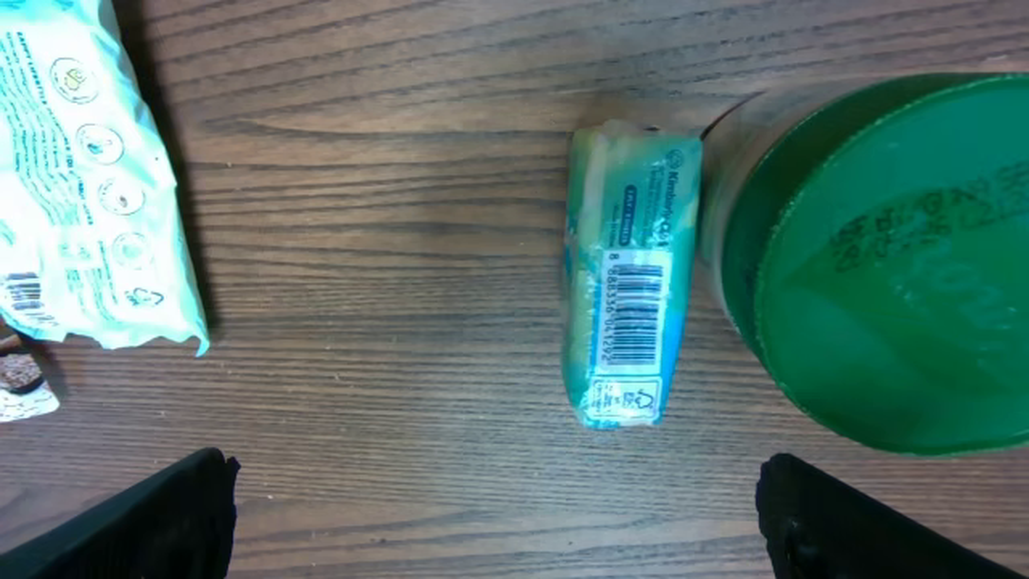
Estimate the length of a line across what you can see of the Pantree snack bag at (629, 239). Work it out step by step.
True size ≈ 7.5 cm
Edge pixels: (618, 427), (637, 127)
Size in the image = √((637 − 618)² + (427 − 127)²) = 301 px
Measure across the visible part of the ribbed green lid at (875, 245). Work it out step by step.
True size ≈ 6.3 cm
Edge pixels: (875, 86), (875, 446)
Size in the image = 446 − 86 = 360 px
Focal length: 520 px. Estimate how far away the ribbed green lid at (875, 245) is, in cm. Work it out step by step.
Depth = focal length × true size / size in the image = 520 × 6.3 / 360 = 9.1 cm
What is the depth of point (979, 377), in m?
0.09
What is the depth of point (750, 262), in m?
0.09
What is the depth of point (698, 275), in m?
0.17
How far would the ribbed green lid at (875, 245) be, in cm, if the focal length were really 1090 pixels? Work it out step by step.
Depth = focal length × true size / size in the image = 1090 × 6.3 / 360 = 19.1 cm
